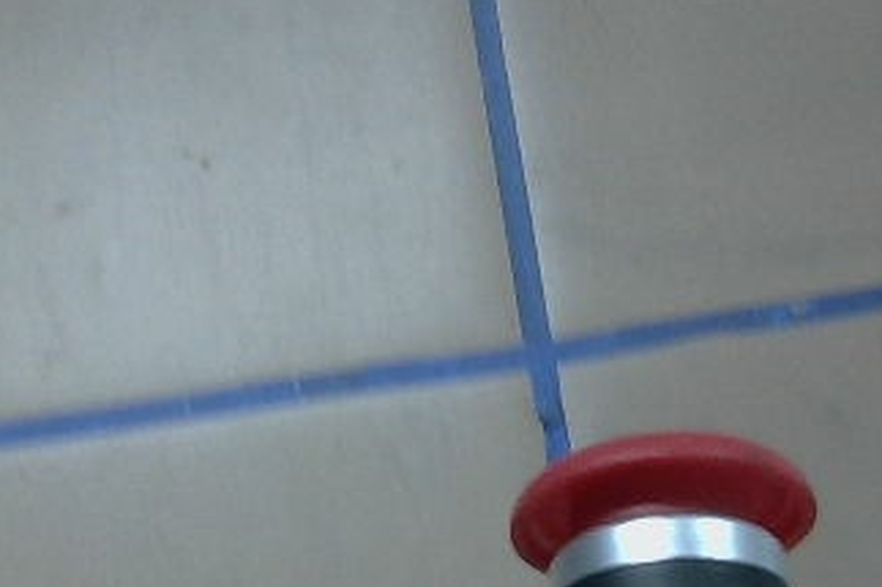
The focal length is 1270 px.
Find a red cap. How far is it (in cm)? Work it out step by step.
Position in the image: (662, 473)
Edges: (514, 509), (805, 482)
Size in pixels = √((805 − 514)² + (509 − 482)²) = 292 px
Actual size ≈ 3.8 cm
Depth = focal length × actual size / size in pixels = 1270 × 3.8 / 292 = 16.5 cm
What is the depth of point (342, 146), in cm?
43.4
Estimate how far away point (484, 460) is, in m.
0.404
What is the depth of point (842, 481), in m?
0.402
